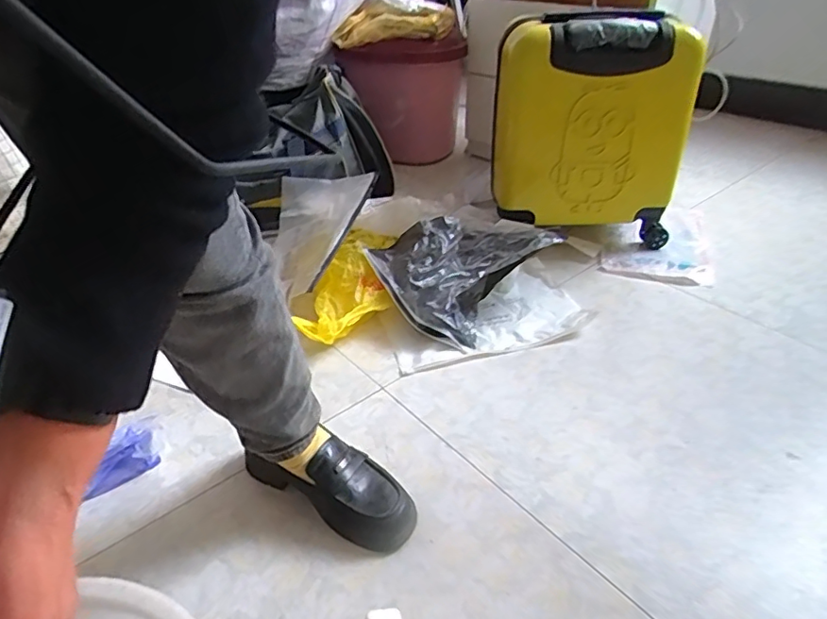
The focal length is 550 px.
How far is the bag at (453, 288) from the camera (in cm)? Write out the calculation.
Endpoints: (366, 250), (543, 248)
Real size ≈ 32.2 cm
Size in pixels = √((543 - 366)² + (250 - 248)²) = 177 px
Depth = focal length × real size / size in pixels = 550 × 32.2 / 177 = 100.1 cm
